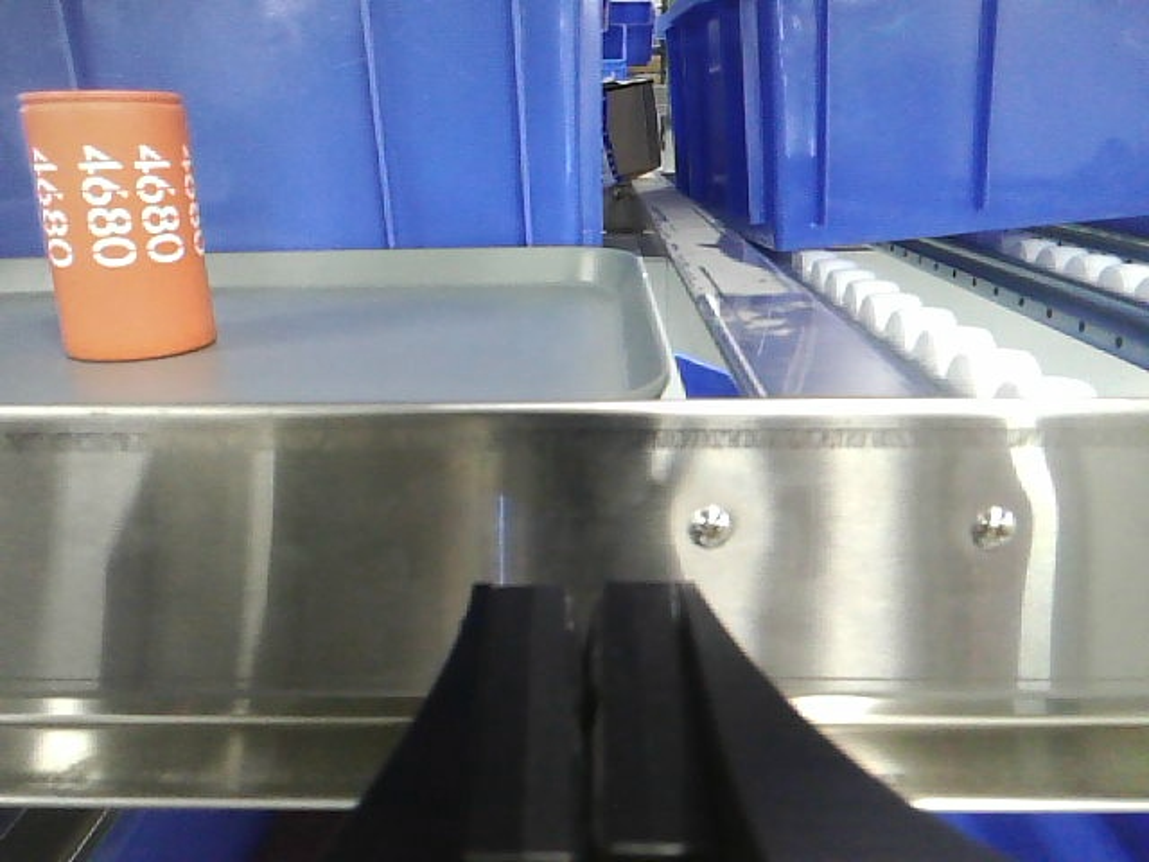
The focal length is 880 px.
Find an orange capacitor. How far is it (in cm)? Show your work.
Pixel: (117, 227)
Endpoints: (101, 90), (136, 360)
Size in pixels = sqrt((136 - 101)**2 + (360 - 90)**2) = 272 px
Real size ~ 8.0 cm
Distance from the camera = focal length * real size / size in pixels = 880 * 8.0 / 272 = 25.9 cm
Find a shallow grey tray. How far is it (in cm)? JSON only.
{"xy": [451, 331], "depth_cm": 32.8}
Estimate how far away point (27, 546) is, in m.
0.176
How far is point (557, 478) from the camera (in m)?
0.180
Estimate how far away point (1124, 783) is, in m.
0.201
